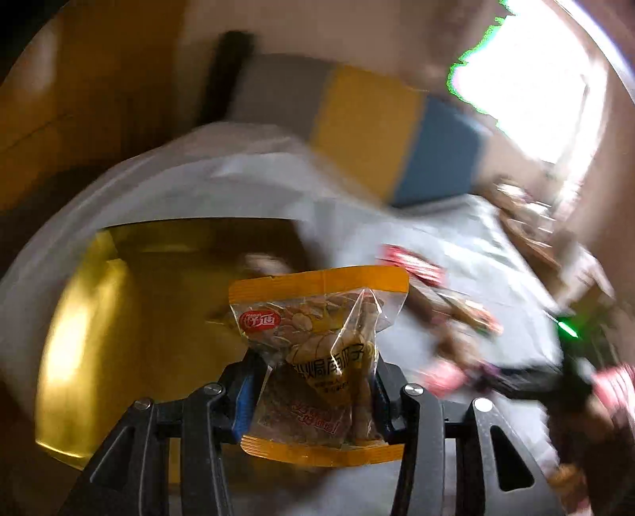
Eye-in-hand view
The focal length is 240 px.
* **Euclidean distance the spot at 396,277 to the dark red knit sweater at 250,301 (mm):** not in this picture
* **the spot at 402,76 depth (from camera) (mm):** 809
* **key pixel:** not in the image
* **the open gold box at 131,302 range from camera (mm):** 220
